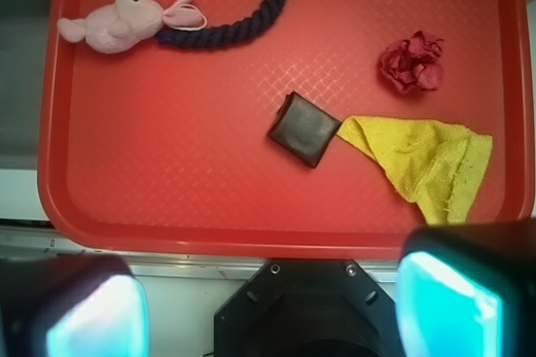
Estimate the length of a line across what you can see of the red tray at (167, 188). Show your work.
Real size ~ 39.2 cm
Edges: (45, 73), (529, 83)
Size in the image = sqrt((529 - 45)**2 + (83 - 73)**2) = 484 px
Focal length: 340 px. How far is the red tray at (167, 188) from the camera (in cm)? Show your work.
Distance from the camera = focal length * real size / size in the image = 340 * 39.2 / 484 = 27.5 cm
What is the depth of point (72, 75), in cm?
27.4
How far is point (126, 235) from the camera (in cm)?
25.7
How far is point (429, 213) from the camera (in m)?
0.26
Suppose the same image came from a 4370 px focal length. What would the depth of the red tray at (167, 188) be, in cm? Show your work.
Distance from the camera = focal length * real size / size in the image = 4370 * 39.2 / 484 = 353.9 cm
